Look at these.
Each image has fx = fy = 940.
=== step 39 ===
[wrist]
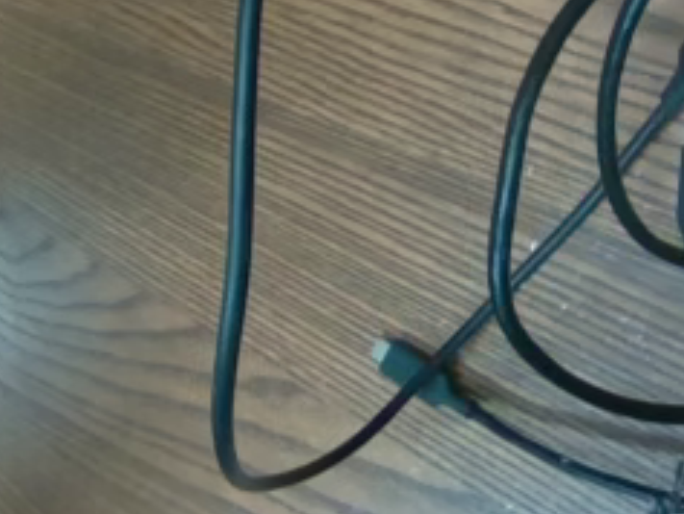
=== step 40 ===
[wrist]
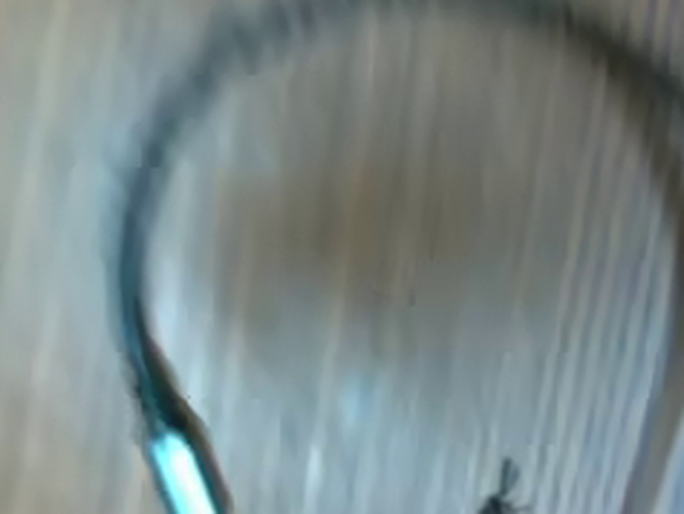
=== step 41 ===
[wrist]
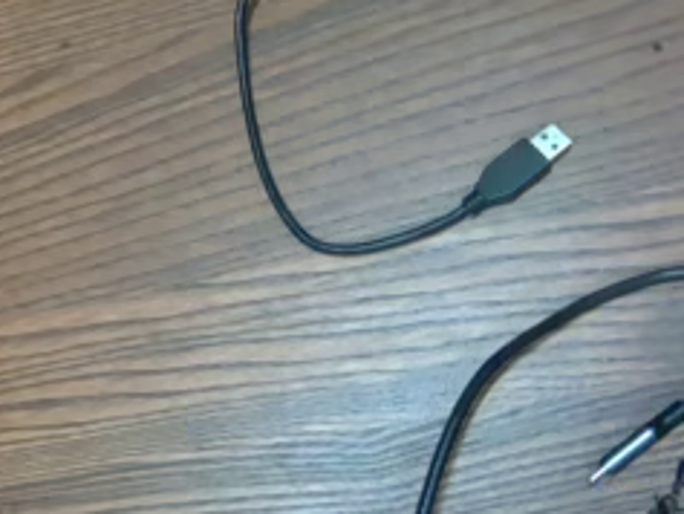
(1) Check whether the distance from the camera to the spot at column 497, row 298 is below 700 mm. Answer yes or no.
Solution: yes
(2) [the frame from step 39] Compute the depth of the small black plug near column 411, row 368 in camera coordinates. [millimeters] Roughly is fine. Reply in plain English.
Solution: Relative to the camera, the small black plug near column 411, row 368 sits at a depth of 312 mm.
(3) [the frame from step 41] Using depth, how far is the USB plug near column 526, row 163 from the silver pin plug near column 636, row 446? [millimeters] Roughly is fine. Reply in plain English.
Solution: The USB plug near column 526, row 163 and the silver pin plug near column 636, row 446 are 113 mm apart.
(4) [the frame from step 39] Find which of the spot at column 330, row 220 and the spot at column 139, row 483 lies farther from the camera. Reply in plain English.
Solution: Of the spot at column 330, row 220 and the spot at column 139, row 483, the more distant from the viewpoint is the spot at column 139, row 483.
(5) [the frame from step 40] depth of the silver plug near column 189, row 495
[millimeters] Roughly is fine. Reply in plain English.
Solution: The estimated depth of the silver plug near column 189, row 495 from the camera is 187 mm.
